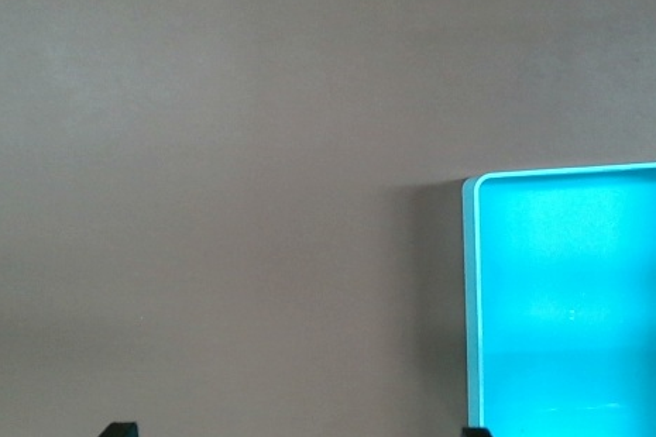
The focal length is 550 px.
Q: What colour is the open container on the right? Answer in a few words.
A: Bright blue
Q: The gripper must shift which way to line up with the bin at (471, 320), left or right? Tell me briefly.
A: Going by the photo, right.
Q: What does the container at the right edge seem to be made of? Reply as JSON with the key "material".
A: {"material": "plastic"}
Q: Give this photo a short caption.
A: Empty tray on a plain surface
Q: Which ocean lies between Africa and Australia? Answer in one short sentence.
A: The Indian Ocean lies between Africa and Australia.
